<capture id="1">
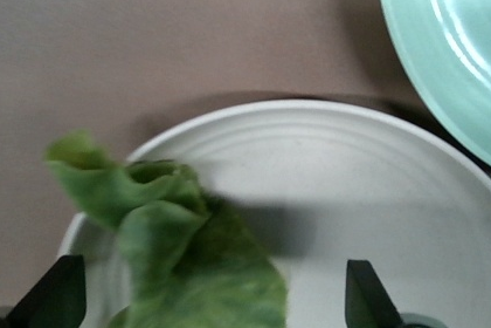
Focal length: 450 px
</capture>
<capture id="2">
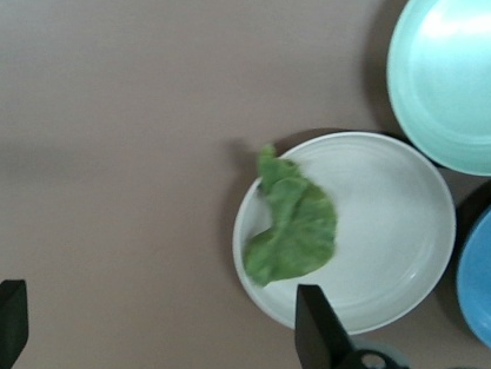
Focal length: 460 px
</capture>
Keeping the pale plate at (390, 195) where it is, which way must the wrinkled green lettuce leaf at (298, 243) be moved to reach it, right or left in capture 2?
right

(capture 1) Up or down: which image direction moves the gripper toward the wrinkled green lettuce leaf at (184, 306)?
down

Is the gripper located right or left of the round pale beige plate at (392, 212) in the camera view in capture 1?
left

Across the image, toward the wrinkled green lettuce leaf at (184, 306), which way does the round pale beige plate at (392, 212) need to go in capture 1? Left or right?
left

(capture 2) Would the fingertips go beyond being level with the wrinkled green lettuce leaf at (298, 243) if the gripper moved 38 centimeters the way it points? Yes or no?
yes

